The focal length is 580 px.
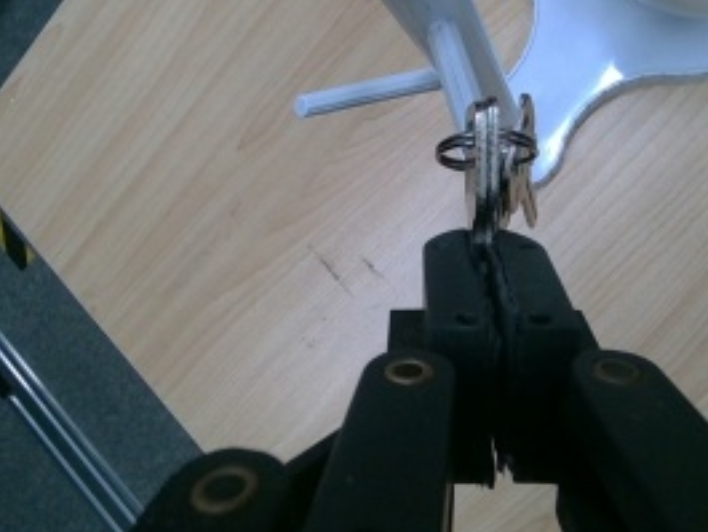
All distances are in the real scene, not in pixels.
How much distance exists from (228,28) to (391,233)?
17.5cm

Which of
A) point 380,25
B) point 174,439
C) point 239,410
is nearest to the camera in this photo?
point 380,25

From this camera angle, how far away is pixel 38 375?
1.262 meters

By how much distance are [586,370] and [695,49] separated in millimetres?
277

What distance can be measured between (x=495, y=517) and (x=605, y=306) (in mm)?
135

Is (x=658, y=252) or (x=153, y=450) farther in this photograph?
(x=153, y=450)

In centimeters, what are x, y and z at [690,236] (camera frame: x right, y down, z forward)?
(17.7, -1.5, 28.6)

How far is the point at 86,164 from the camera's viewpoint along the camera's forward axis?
0.426 metres

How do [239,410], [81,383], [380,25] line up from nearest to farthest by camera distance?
[380,25] < [239,410] < [81,383]

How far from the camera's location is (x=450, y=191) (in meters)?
0.333

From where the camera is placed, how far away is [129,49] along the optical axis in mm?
412

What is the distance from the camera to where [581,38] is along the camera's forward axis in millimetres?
293

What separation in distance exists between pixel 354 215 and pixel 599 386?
29.2 centimetres

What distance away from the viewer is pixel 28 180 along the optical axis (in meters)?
0.445

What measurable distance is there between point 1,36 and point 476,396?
1508 millimetres

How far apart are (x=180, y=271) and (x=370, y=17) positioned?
20.4cm

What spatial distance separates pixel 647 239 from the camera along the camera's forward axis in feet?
0.965

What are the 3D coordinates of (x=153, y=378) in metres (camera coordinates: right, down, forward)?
(-0.132, 0.075, 0.408)

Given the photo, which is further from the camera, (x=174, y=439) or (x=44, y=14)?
(x=44, y=14)

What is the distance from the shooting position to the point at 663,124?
290mm

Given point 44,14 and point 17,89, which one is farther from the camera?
point 44,14

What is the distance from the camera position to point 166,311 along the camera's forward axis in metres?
0.404

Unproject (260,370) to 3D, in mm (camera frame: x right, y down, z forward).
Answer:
(-58, 66, 379)
